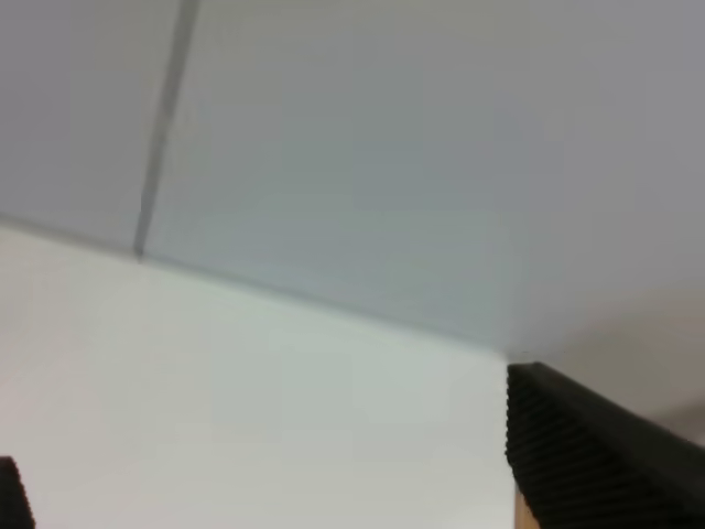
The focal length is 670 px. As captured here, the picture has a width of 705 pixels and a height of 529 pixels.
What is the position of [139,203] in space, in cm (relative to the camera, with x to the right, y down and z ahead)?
(-18.5, -5.3, 58.0)

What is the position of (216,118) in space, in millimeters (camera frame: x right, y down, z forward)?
(-95, -101, 460)

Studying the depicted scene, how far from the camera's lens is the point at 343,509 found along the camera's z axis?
518 mm

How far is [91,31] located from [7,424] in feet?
0.906

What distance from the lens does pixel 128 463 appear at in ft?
1.600

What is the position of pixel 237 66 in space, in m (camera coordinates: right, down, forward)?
(-0.072, -0.121, 0.411)

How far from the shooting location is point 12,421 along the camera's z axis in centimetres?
47.8

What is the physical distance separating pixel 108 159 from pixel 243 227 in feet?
0.387

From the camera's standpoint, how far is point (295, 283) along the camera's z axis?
0.594m

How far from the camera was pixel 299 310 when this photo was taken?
591 millimetres

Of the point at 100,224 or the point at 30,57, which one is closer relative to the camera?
the point at 30,57

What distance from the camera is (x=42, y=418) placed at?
19.10 inches

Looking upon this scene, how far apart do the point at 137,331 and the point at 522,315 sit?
0.337 meters

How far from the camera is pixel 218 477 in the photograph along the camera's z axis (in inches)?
19.76

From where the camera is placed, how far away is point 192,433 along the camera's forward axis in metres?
0.511

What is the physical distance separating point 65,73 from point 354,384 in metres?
0.322

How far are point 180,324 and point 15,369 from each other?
12.2cm

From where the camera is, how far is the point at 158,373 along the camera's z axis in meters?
0.526

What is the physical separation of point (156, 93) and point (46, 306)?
199mm
